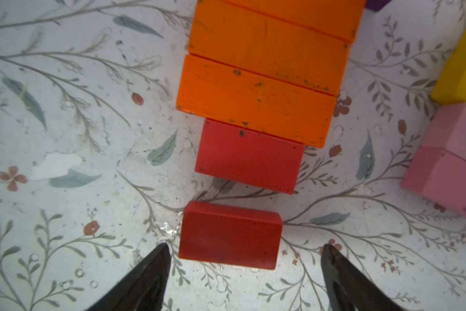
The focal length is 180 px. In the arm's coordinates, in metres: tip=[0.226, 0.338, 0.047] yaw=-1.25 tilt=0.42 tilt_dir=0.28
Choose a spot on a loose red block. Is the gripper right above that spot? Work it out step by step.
Loose red block: at (230, 235)
Going straight down, the gripper lands at: (246, 243)
Error right in the picture: about -0.010 m
Error up in the picture: about 0.005 m
Picture right, in the arm's axes = (cos(yaw), sin(yaw)) = (cos(-1.25), sin(-1.25)) = (0.315, -0.949)
Picture up, in the arm's axes = (-sin(yaw), cos(yaw)) = (0.949, 0.315)
Move = error right * picture right + error up * picture up = -0.010 * (0.315, -0.949) + 0.005 * (0.949, 0.315) = (0.002, 0.011) m
Target = tip + move = (0.226, 0.338) + (0.002, 0.011) = (0.228, 0.349) m
Distance to move = sqrt(0.002^2 + 0.011^2) = 0.011 m
Lined up (within 0.02 m)? 0.011 < 0.02, so yes
